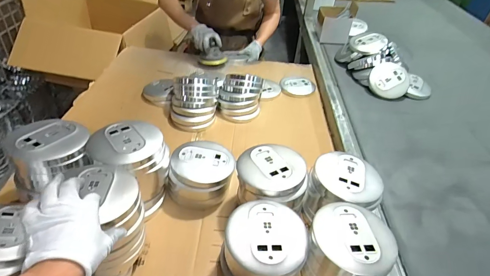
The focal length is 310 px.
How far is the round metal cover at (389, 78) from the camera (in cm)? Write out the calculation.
Edge pixels: (368, 80), (409, 80)
True span: about 13.0 cm
Span in pixels = 409 - 368 = 41 px
Depth = focal length * true span / span in pixels = 310 * 13.0 / 41 = 98.3 cm
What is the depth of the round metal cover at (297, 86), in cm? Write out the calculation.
Edge pixels: (280, 86), (316, 86)
True span: about 12.6 cm
Span in pixels = 316 - 280 = 36 px
Depth = focal length * true span / span in pixels = 310 * 12.6 / 36 = 108.5 cm
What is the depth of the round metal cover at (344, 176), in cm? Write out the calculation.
Edge pixels: (314, 163), (382, 192)
True span: about 14.4 cm
Span in pixels = sqrt((382 - 314)^2 + (192 - 163)^2) = 74 px
Depth = focal length * true span / span in pixels = 310 * 14.4 / 74 = 60.3 cm
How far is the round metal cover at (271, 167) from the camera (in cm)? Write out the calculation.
Edge pixels: (235, 168), (307, 168)
True span: about 13.9 cm
Span in pixels = 307 - 235 = 72 px
Depth = focal length * true span / span in pixels = 310 * 13.9 / 72 = 59.8 cm
